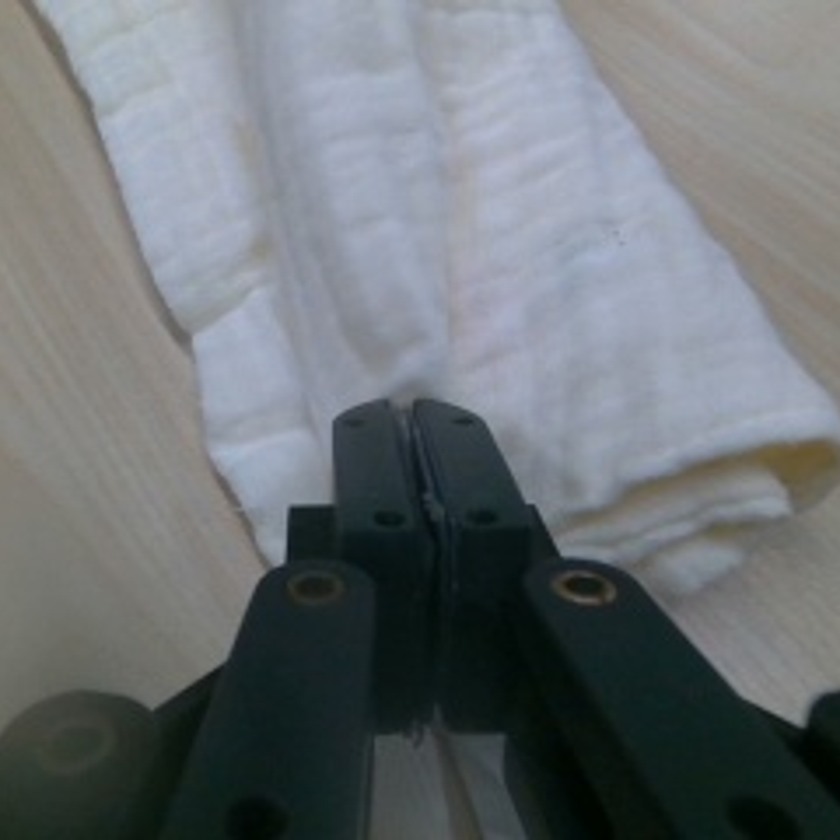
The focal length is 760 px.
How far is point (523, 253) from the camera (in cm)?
10.3
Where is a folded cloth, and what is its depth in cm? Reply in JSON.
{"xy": [470, 225], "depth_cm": 11.0}
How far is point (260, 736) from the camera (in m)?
0.05
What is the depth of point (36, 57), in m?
0.17
